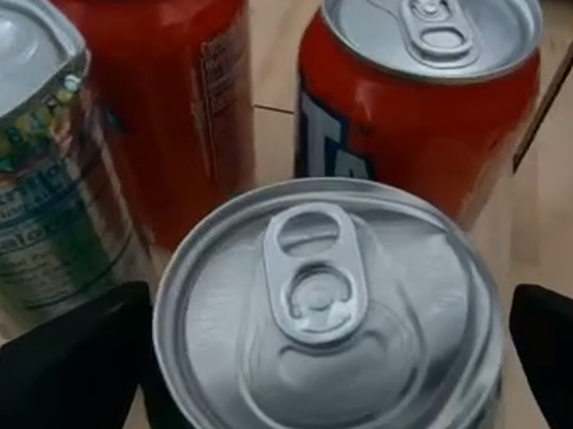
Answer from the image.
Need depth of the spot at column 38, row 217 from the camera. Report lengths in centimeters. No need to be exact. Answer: 12
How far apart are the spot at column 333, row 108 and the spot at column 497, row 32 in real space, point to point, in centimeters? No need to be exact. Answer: 4
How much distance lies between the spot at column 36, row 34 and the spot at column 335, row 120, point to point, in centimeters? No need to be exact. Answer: 7
